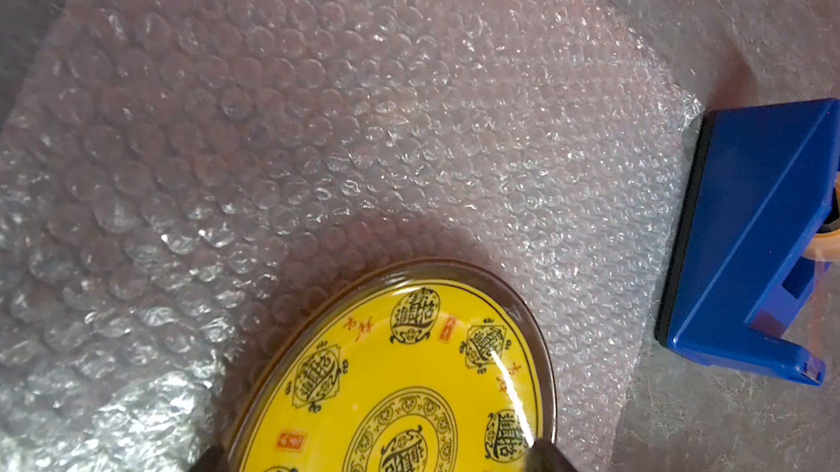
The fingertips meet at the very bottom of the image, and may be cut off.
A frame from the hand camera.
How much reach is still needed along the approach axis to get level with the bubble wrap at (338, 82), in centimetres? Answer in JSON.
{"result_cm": 10}
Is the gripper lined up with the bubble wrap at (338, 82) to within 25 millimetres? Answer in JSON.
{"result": false}
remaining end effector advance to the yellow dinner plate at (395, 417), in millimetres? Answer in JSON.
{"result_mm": 59}
